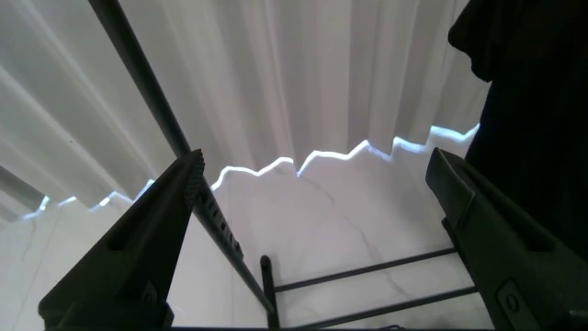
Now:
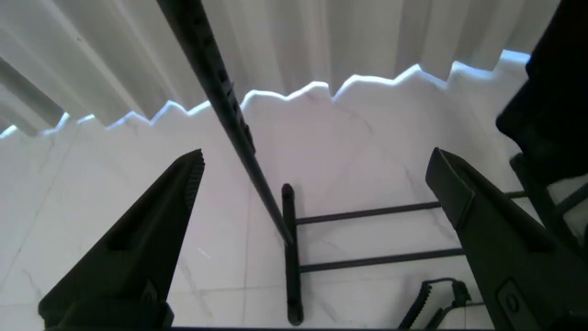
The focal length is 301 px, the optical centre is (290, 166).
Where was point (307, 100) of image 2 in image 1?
[276, 174]
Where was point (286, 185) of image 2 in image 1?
[263, 256]
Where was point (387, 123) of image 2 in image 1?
[345, 193]
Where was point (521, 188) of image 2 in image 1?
[451, 245]
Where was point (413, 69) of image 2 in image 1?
[363, 144]
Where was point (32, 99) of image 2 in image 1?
[15, 188]
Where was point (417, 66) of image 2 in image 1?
[366, 142]
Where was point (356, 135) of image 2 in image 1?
[319, 205]
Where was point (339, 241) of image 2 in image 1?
[312, 305]
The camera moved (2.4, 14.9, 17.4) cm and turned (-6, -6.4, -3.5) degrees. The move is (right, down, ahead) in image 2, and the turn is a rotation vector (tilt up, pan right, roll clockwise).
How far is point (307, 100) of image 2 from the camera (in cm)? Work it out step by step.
In image 1: (276, 174)
Lens distortion: small
With the camera's turn undone = (276, 174) rotated by (6, 6.4, 3.5) degrees = (310, 143)
Parallax in y = 143 - 100 = 43 px
Pixels from centre = 143 - 166 = -23 px
Depth = (focal length * move down - pixels from centre * move ahead) / parallax = (301 * 14.9 - (-23) * 17.4) / 43 = (4484.9 - (-400.2)) / 43 = 4885.1 / 43 = 113.6 cm
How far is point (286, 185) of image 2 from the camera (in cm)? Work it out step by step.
In image 1: (263, 256)
Lens distortion: small
With the camera's turn undone = (263, 256) rotated by (6, 6.4, 3.5) degrees = (293, 222)
Parallax in y = 222 - 185 = 37 px
Pixels from centre = 222 - 166 = 56 px
Depth = (focal length * move down - pixels from centre * move ahead) / parallax = (301 * 14.9 - 56 * 17.4) / 37 = (4484.9 - 974.4) / 37 = 3510.5 / 37 = 94.9 cm
